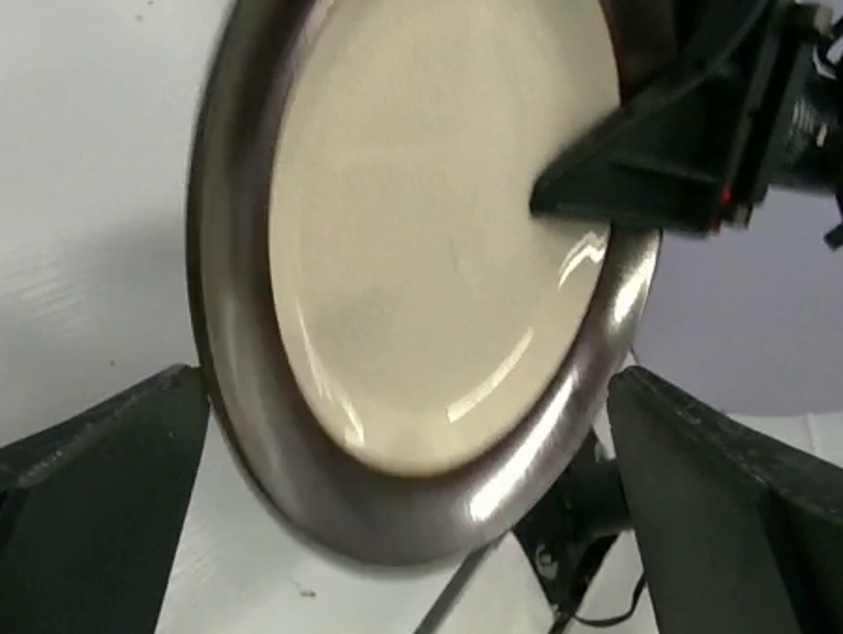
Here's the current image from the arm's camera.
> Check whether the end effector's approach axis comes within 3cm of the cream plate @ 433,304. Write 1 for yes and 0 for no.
0
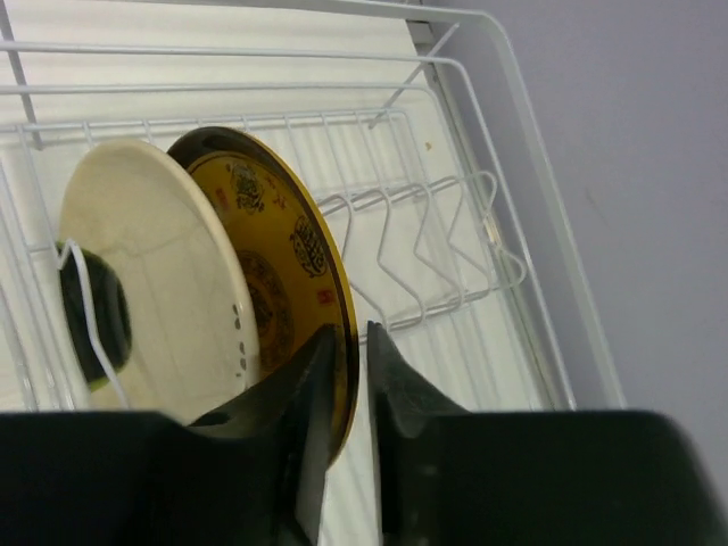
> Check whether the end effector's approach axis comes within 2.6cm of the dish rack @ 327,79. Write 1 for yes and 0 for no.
0
